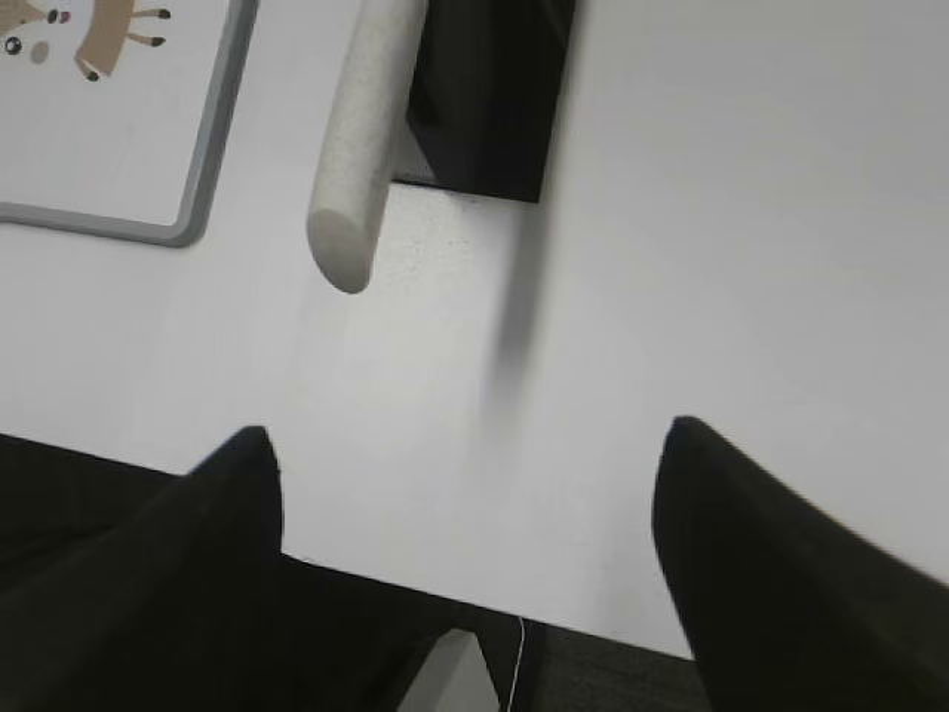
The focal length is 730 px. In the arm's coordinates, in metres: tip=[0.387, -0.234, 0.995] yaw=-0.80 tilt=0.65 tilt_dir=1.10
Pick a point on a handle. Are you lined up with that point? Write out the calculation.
Handle: at (353, 174)
Where the gripper would land, going straight down: (577, 468)
Offset right in the picture ≈ -0.046 m
Offset up in the picture ≈ 0.083 m
Picture right, in the arm's axes = (cos(yaw), sin(yaw)) = (cos(-0.80), sin(-0.80)) = (0.697, -0.717)
Picture up, in the arm's axes = (-sin(yaw), cos(yaw)) = (0.717, 0.697)
Move = offset right × picture right + offset up × picture up = -0.046 × (0.697, -0.717) + 0.083 × (0.717, 0.697) = (0.027, 0.091) m
New position = tip + move = (0.387, -0.234) + (0.027, 0.091) = (0.414, -0.143) m
Length of the move = √(0.027² + 0.091²) = 0.095 m
Lined up (within 0.02 m)? 0.095 ≥ 0.02, so no
